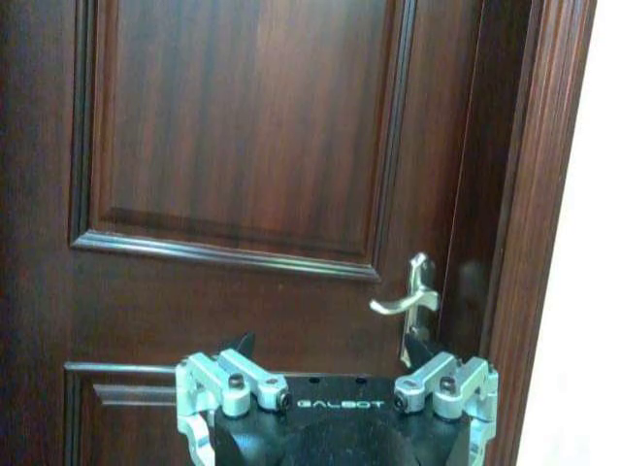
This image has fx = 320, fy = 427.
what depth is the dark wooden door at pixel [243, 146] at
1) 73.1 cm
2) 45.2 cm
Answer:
2
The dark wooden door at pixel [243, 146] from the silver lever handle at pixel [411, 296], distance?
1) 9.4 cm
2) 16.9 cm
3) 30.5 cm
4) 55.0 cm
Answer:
3
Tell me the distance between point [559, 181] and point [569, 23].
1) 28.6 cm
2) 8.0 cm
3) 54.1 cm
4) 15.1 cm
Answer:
4
